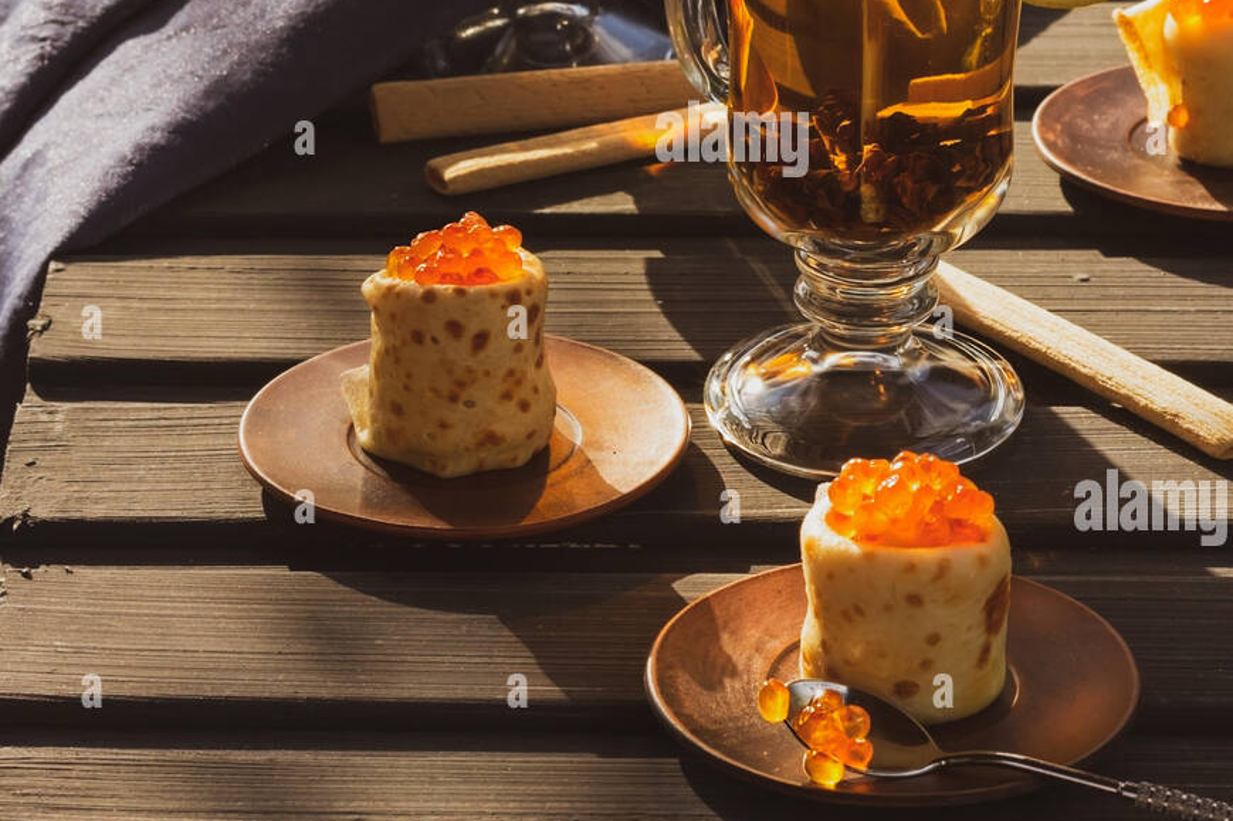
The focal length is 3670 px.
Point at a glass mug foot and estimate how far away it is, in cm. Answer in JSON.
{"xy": [863, 397], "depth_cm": 79.1}
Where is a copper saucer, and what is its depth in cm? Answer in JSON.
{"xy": [766, 645], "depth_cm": 69.6}
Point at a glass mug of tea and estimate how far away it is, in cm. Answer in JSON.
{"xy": [854, 95], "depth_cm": 76.2}
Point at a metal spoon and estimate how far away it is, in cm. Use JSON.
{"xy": [928, 757], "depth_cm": 66.8}
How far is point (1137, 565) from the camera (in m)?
0.734
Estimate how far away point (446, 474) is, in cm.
75.0
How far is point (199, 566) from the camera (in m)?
0.736
